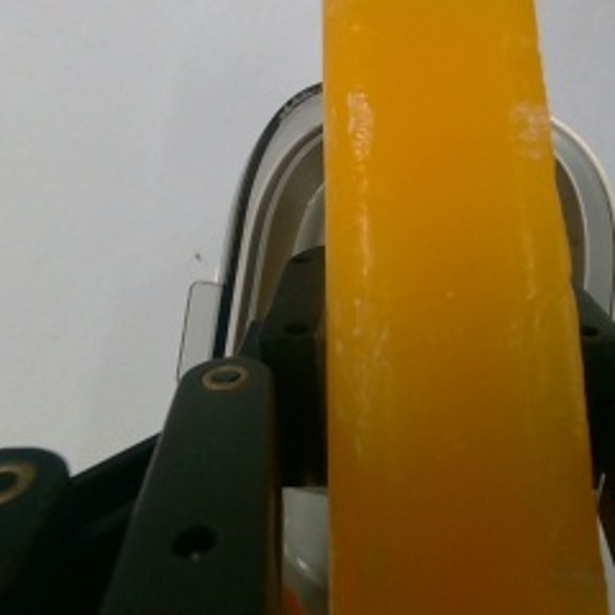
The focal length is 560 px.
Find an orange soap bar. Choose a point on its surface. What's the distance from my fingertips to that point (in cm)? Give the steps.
Where the fingertips would meet: pixel (406, 283), depth ~ 10.8 cm
Orange soap bar: pixel (462, 516), depth ~ 6.9 cm
Ahead = object depth - fingertip depth = 6.9 - 10.8 = -3.9 cm
Right of the fingertips ~ 0.5 cm
Down from the fingertips ~ 3.1 cm
Straight-line distance = sqrt(ahead**2 + right**2 + down**2) = sqrt((-3.9)**2 + 0.5**2 + 3.1**2) = 5.0 cm
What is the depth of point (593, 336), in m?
0.084
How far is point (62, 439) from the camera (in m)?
0.170
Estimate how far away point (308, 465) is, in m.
0.085
